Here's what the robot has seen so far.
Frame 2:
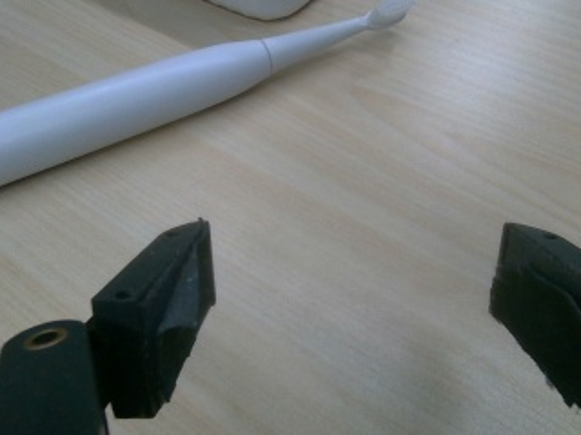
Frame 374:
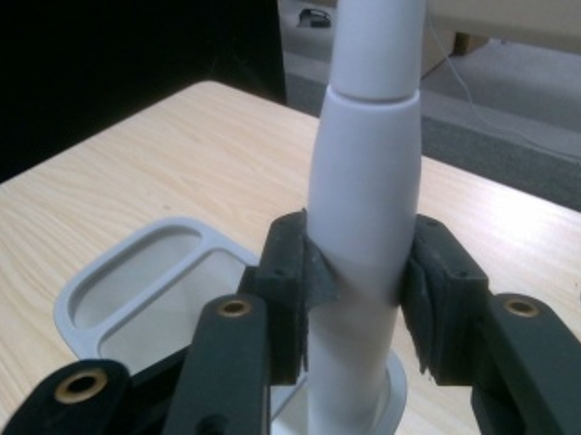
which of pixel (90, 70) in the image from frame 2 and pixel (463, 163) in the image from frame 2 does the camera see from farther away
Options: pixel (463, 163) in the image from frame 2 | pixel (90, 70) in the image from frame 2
pixel (90, 70) in the image from frame 2
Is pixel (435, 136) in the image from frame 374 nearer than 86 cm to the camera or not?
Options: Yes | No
No
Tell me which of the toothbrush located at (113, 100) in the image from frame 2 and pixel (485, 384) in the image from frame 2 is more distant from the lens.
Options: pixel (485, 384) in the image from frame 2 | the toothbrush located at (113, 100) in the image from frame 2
the toothbrush located at (113, 100) in the image from frame 2
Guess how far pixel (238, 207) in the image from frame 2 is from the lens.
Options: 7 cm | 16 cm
16 cm
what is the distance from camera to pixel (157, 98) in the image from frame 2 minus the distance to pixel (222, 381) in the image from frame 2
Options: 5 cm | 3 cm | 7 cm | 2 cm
5 cm
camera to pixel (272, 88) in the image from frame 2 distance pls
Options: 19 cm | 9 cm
19 cm
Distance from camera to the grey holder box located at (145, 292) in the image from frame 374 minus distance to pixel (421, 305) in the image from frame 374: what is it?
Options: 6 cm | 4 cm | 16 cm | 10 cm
10 cm
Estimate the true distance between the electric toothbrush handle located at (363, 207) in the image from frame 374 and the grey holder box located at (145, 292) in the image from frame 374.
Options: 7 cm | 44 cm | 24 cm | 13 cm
13 cm
